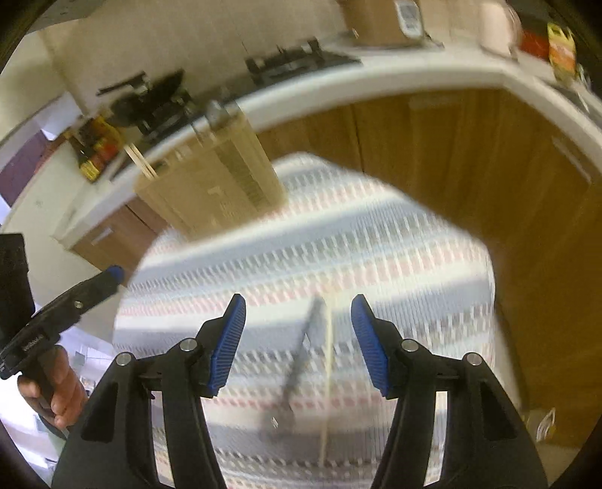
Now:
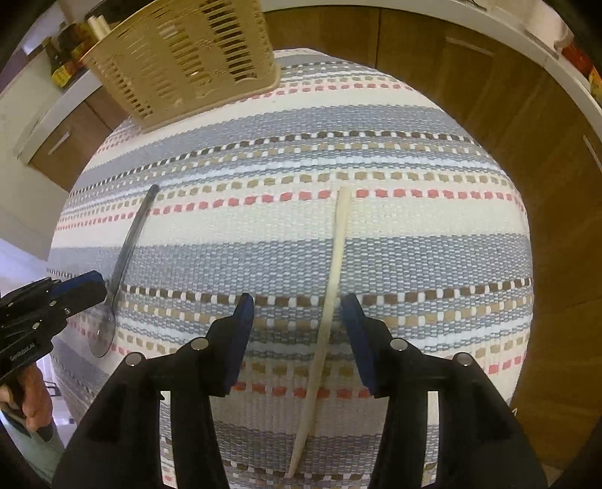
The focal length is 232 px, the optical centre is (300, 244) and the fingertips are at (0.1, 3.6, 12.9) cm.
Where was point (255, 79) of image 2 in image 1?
[268, 204]
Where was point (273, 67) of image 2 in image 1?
[279, 192]
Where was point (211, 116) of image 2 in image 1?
[242, 233]
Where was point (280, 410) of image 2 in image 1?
[304, 418]
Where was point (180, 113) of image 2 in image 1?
[217, 231]
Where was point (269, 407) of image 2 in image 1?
[297, 416]
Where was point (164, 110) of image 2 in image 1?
[205, 228]
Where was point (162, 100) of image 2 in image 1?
[202, 221]
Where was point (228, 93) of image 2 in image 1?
[251, 215]
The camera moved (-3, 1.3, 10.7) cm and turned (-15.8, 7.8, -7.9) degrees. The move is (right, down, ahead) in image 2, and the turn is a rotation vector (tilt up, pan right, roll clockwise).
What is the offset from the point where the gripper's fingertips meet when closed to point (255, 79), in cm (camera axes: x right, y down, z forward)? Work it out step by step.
Same point in image 1: (268, 204)
Lens distortion: too large to triangulate
Depth ~ 18.8 cm
Right of the camera ~ -4.5 cm
Down from the camera ~ -16.7 cm
Offset = (right, down, depth) - fingertips = (-4.5, -16.7, 18.8) - (0.1, 3.6, 12.9) = (-4.6, -20.3, 5.9) cm
Between the fingers? no
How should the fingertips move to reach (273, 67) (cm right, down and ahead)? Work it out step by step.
Same point in image 1: (279, 192)
Lens distortion: too large to triangulate
Depth ~ 18.7 cm
Right of the camera ~ -2.7 cm
Down from the camera ~ -18.3 cm
Offset = (right, down, depth) - fingertips = (-2.7, -18.3, 18.7) - (0.1, 3.6, 12.9) = (-2.8, -21.9, 5.8) cm
Between the fingers? no
